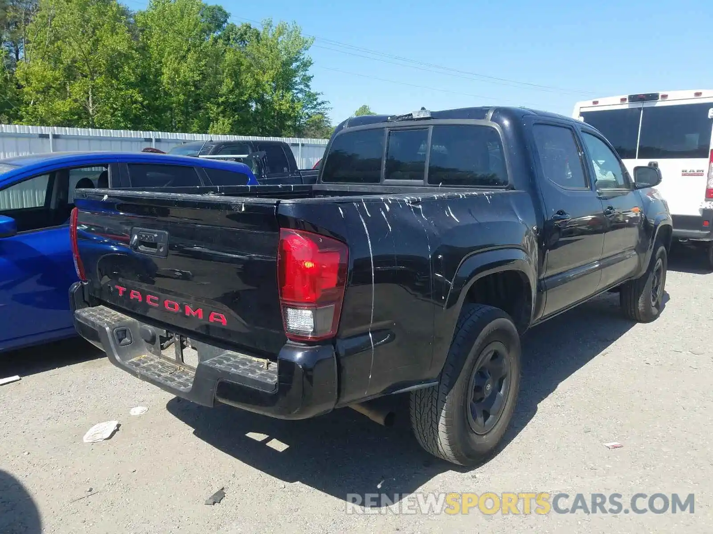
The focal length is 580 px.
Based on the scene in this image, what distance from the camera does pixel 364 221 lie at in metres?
2.55

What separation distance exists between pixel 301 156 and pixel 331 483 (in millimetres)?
21488

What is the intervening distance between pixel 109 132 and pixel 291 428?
16.9 meters

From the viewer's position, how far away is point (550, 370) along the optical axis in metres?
4.97

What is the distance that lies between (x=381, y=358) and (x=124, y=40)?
2736 centimetres

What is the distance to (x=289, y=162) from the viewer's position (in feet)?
43.9

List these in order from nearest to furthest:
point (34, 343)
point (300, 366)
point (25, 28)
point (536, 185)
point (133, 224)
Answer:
1. point (300, 366)
2. point (133, 224)
3. point (536, 185)
4. point (34, 343)
5. point (25, 28)

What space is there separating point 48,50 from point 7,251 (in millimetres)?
26075

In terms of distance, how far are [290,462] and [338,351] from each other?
133cm

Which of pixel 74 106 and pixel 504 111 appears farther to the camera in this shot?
pixel 74 106

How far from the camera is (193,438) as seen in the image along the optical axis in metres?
3.69

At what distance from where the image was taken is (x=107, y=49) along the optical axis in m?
25.2

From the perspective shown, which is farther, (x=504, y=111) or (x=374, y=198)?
(x=504, y=111)

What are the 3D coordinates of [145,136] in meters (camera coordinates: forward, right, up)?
(18.41, -6.66, 4.12)

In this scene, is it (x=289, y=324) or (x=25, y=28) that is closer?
(x=289, y=324)

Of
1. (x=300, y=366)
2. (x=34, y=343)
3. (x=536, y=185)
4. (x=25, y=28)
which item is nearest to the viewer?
(x=300, y=366)

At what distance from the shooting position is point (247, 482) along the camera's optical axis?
3.20 metres

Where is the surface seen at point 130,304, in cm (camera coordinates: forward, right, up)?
(325, -126, -21)

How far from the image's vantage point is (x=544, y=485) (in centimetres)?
321

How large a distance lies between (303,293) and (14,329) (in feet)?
10.2

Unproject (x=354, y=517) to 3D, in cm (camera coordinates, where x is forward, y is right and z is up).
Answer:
(292, -1, -126)

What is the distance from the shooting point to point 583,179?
4574 millimetres

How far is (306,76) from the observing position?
36.8 m
